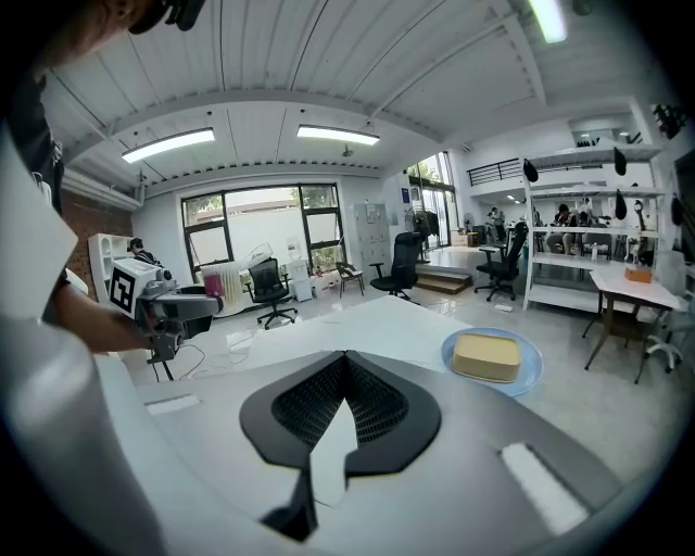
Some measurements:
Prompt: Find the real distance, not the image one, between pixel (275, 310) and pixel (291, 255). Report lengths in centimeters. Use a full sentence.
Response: The real-world distance between pixel (275, 310) and pixel (291, 255) is approximately 120 cm.

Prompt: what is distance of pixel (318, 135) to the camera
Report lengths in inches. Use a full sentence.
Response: Looking through the camera, pixel (318, 135) is about 68 in away.

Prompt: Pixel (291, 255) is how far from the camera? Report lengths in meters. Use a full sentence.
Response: From where the picture was taken, pixel (291, 255) is about 3.17 m away.

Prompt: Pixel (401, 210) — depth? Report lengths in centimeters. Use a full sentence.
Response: Measured from the camera, pixel (401, 210) is 450 cm away.

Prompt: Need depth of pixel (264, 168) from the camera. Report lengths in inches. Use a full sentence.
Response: From where the picture was taken, pixel (264, 168) is about 109 in away.

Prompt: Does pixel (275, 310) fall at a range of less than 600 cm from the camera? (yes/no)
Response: yes

